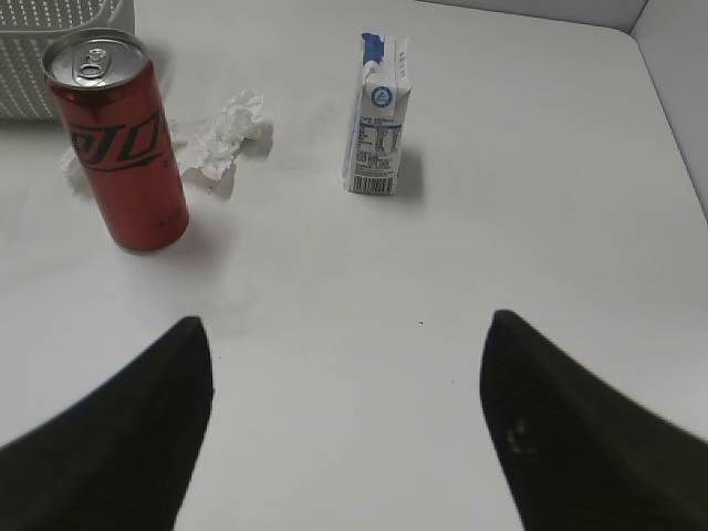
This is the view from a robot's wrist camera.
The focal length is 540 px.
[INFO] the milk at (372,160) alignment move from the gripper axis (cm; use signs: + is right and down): (2.1, 3.6)
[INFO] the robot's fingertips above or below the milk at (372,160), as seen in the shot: below
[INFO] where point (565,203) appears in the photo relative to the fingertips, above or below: above
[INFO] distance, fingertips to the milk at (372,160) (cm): 29.5
